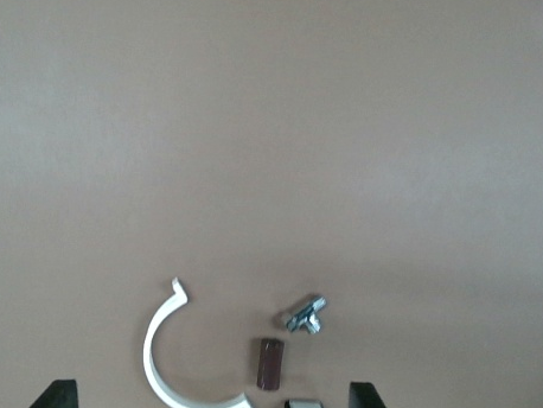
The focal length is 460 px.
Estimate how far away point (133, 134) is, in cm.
55.2
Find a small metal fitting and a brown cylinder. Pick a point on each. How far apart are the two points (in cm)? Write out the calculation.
Small metal fitting: pixel (302, 314), depth ≈ 57.7 cm
Brown cylinder: pixel (270, 348), depth ≈ 57.2 cm
Gap across the image ≈ 5.7 cm
Depth gap = 57.7 - 57.2 = 0.5 cm
Distance = sqrt(gap across the image^2 + depth gap^2) = sqrt(5.7^2 + 0.5^2) = 5.7 cm
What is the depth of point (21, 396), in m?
0.566
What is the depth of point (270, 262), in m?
0.585
